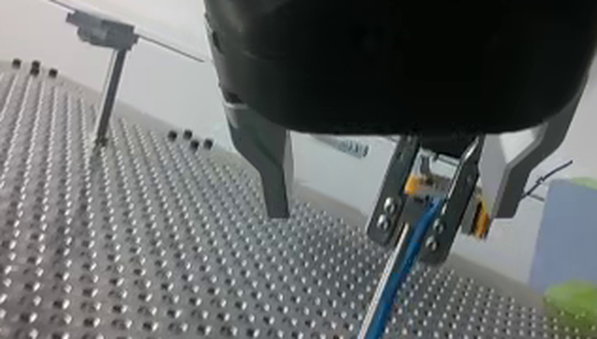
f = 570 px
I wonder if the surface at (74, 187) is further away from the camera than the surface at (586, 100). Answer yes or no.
no
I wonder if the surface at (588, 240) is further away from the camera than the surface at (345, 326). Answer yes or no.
yes
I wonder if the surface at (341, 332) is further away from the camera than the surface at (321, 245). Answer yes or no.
no
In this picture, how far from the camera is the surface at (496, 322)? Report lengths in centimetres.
45.2 cm
